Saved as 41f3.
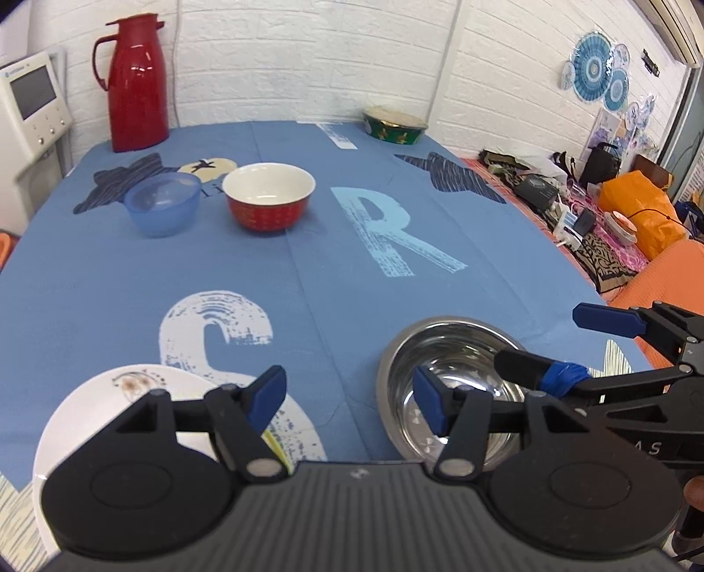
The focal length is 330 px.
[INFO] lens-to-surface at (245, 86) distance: 60.5 cm
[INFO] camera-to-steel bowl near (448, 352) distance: 26.4 cm
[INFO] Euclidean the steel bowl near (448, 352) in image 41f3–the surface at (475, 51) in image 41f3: 87.2 cm
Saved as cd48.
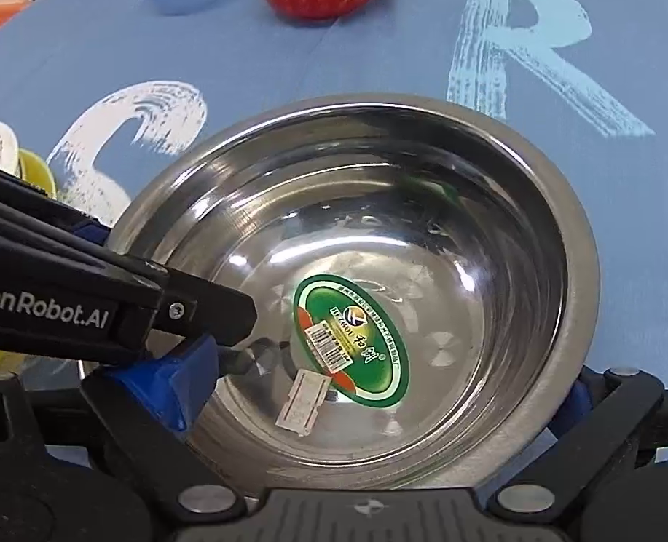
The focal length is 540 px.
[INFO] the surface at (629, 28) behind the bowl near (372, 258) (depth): 14.2 cm
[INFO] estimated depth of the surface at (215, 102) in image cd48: 30.6 cm
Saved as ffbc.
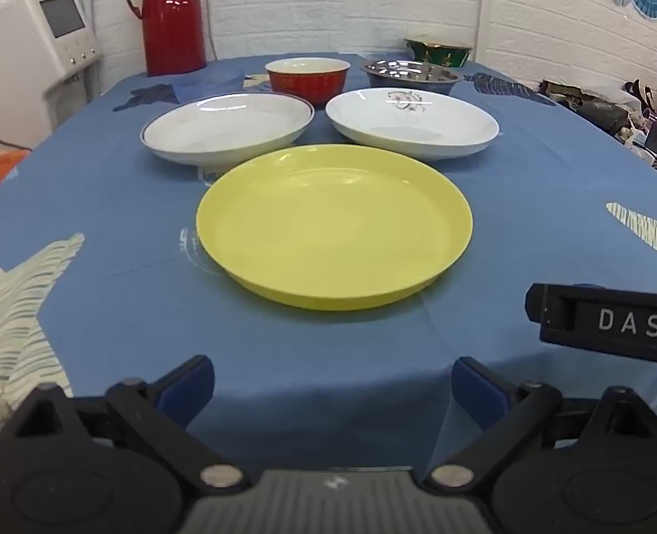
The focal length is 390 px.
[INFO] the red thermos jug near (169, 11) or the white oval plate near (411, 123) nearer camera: the white oval plate
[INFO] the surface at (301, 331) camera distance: 19.8 cm
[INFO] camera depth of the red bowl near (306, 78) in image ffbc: 42.0 cm
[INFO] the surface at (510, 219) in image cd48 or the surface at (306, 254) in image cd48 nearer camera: the surface at (510, 219) in image cd48
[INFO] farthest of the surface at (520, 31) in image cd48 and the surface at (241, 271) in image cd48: the surface at (520, 31) in image cd48
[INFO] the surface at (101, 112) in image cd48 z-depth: 32.0 cm
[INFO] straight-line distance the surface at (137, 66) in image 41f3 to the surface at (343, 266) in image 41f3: 57.9 cm
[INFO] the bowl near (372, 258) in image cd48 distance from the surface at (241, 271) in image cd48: 4.3 cm
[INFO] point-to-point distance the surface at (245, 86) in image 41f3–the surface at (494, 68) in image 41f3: 69.7 cm
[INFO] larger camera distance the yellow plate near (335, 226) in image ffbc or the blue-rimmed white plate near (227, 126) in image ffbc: the blue-rimmed white plate
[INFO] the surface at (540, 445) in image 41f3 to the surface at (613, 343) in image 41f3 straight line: 42.2 cm
